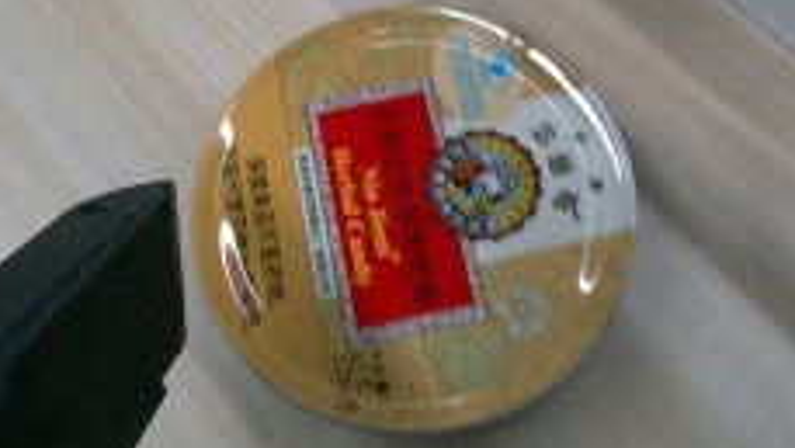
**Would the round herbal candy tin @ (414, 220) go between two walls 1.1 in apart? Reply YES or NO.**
NO.

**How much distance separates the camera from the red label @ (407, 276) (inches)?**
Around 4.5 in.

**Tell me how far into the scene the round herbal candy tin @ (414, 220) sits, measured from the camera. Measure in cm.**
Around 11.7 cm.

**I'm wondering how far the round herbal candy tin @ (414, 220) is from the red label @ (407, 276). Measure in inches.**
Around 0.3 in.

